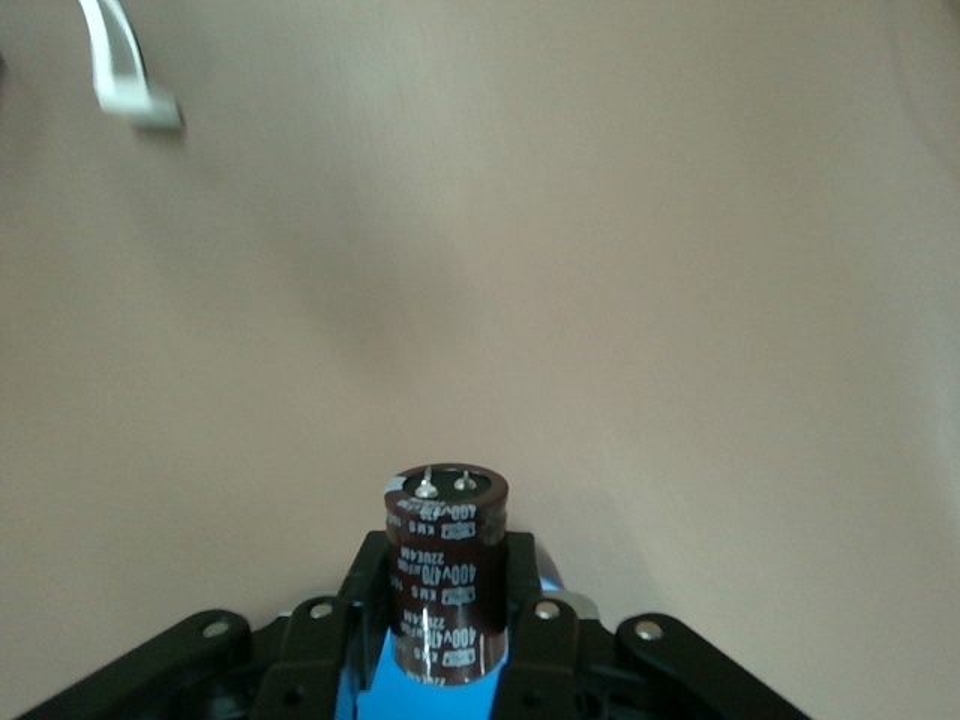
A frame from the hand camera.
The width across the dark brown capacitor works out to 0.027 meters.
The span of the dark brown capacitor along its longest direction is 0.051 meters.
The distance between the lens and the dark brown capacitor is 0.128 meters.
